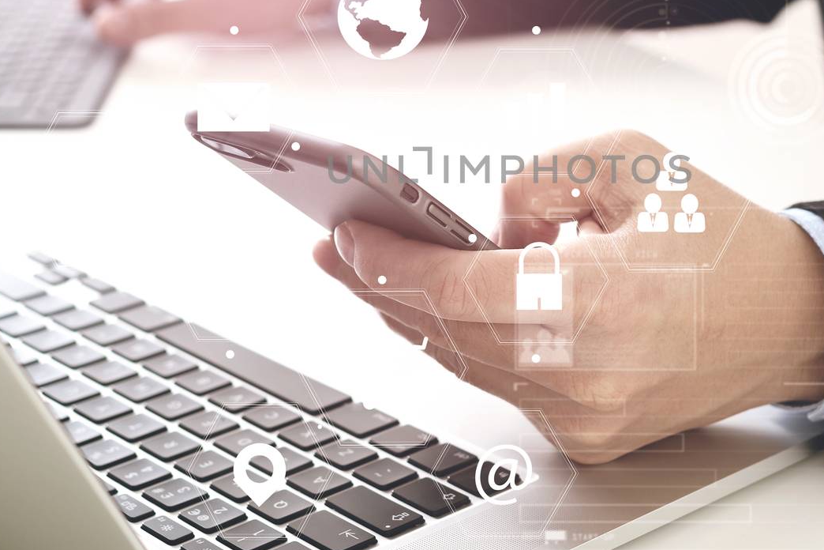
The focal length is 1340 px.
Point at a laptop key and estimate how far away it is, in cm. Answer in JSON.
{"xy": [254, 369], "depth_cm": 39.3}
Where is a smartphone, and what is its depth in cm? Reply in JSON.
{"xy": [340, 184], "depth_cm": 36.3}
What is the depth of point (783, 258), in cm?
37.7
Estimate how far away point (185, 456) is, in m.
0.372
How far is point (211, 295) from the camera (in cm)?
39.7
